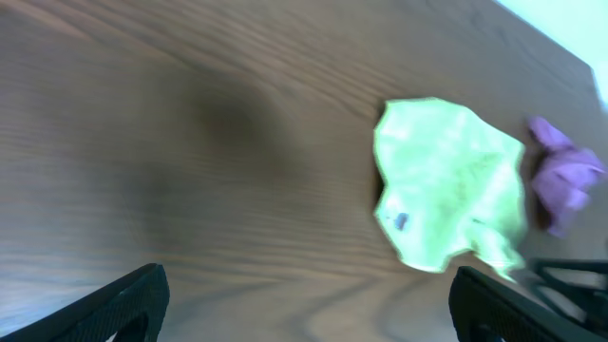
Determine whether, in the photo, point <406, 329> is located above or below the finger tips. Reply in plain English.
In the photo, point <406, 329> is below the finger tips.
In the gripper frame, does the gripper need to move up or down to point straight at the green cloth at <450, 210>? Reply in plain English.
Move down.
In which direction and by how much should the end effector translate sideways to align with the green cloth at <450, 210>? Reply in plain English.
It's 18.3 cm to the right.
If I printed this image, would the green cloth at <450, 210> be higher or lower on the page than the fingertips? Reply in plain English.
In the image, the green cloth at <450, 210> appears higher than the fingertips.
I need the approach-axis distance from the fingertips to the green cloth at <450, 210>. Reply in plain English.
The green cloth at <450, 210>: 25.6 cm.
